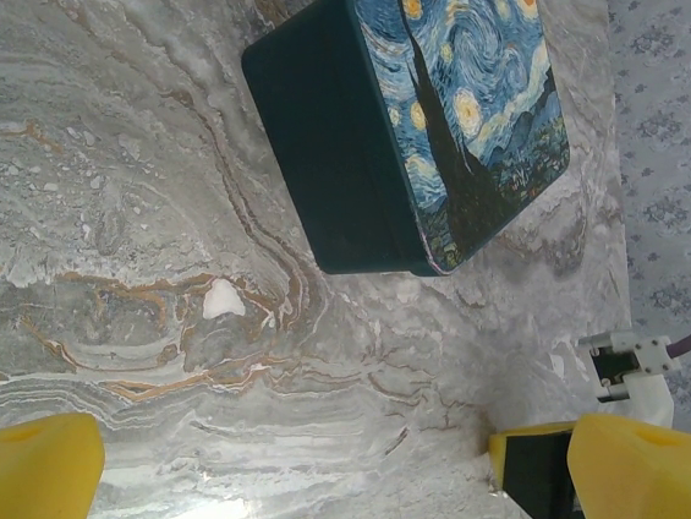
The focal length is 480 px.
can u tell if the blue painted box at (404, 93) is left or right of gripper right
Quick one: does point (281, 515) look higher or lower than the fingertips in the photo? lower
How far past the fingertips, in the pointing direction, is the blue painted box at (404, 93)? 135 millimetres
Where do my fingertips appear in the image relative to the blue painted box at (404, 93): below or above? below
